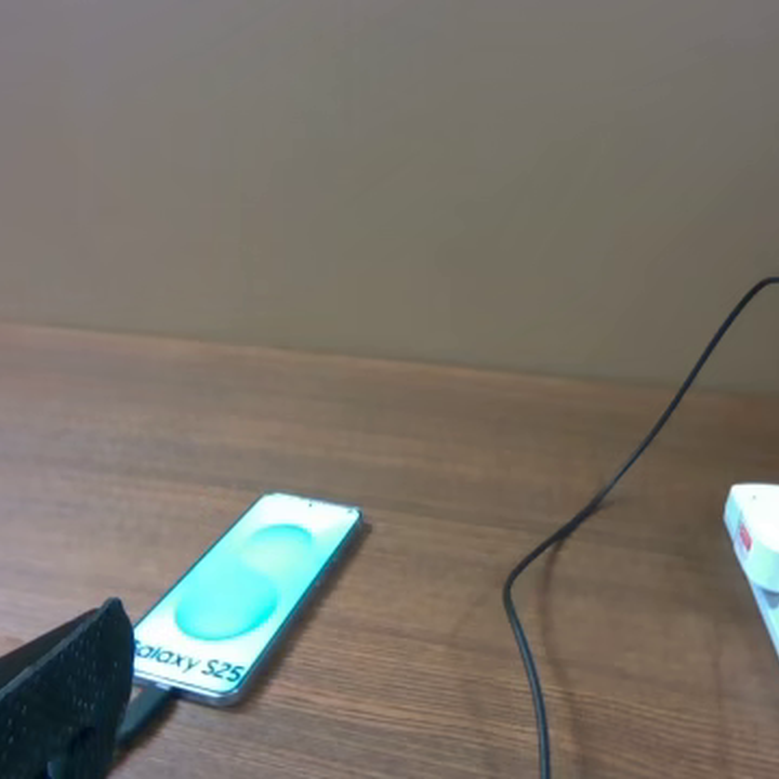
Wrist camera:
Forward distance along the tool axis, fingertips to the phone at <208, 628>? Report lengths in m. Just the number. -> 0.184
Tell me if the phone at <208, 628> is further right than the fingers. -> no
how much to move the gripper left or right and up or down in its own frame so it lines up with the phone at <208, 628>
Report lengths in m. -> 0.126 left, then 0.173 down
